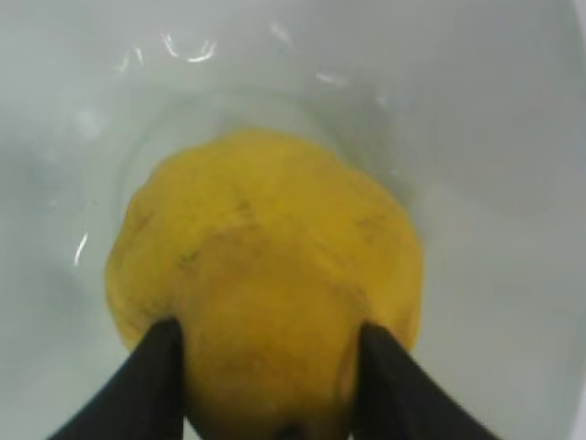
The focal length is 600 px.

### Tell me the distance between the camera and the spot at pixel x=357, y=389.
about 11.1 cm

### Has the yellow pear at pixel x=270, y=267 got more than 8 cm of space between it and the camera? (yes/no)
yes

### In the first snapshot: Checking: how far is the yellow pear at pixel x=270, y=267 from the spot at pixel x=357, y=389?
about 2.8 cm

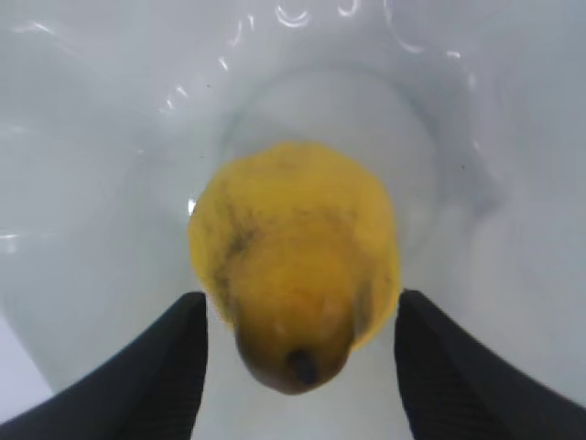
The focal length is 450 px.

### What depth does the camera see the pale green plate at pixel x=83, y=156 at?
about 17.5 cm

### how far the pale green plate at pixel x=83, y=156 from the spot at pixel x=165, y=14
about 6.2 cm

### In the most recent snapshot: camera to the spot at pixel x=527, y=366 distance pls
about 18.3 cm

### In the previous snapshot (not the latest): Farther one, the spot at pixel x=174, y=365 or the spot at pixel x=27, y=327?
the spot at pixel x=27, y=327

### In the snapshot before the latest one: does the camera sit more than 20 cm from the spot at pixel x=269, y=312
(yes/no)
no

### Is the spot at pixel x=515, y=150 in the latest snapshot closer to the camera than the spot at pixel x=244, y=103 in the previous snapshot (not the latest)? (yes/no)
yes

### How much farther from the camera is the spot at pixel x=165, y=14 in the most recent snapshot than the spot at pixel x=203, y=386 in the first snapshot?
6.2 cm

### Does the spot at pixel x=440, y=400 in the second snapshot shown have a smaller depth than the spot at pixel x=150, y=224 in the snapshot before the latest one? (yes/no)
yes

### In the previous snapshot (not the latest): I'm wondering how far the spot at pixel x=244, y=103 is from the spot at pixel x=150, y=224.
about 10.6 cm

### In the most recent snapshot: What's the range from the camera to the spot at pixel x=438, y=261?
about 18.2 cm

